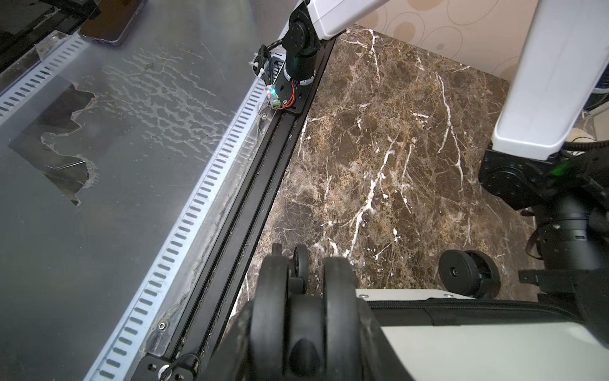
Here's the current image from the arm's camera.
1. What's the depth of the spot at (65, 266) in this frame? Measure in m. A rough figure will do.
~0.29 m
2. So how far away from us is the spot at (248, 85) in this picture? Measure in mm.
~448 mm
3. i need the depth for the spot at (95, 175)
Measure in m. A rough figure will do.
~0.34 m
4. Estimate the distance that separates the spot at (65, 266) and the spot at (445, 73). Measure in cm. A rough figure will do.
~83 cm
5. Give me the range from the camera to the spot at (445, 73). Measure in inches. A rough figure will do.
~22 in
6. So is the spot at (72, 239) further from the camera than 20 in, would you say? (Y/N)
N
